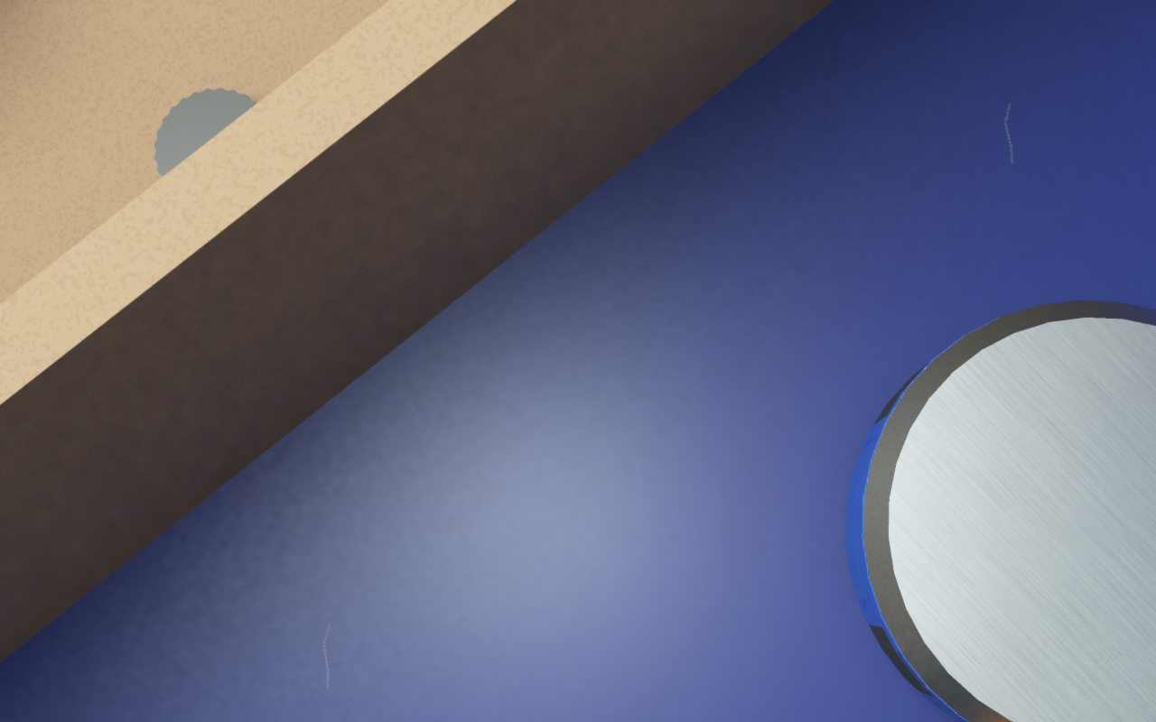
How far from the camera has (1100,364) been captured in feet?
0.925

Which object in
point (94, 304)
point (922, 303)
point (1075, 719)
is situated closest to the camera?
point (94, 304)

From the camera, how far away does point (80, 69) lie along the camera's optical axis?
0.334 metres

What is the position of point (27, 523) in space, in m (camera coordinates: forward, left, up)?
(0.254, 0.091, -0.027)

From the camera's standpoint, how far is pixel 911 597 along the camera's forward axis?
278 mm

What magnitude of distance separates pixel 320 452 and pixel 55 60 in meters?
0.104

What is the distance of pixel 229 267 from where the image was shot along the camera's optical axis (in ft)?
0.719

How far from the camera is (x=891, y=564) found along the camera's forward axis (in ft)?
0.915

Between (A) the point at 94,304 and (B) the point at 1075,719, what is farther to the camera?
(B) the point at 1075,719

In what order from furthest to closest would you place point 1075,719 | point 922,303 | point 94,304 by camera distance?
point 922,303 → point 1075,719 → point 94,304

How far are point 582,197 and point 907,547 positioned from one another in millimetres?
101

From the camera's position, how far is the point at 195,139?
12.51 inches

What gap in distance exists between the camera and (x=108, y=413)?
0.236 m

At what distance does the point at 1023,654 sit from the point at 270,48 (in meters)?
0.197

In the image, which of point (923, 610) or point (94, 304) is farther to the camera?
point (923, 610)

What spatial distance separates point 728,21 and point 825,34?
0.159 feet

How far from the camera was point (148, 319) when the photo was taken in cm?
21.5

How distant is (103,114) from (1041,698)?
0.224 meters

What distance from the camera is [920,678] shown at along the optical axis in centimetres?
28.0

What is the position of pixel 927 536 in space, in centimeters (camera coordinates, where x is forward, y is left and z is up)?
(27.9, -6.3, -3.2)

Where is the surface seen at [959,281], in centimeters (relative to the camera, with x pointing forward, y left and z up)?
(32.1, -7.9, 1.7)

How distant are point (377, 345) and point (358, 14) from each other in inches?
2.94
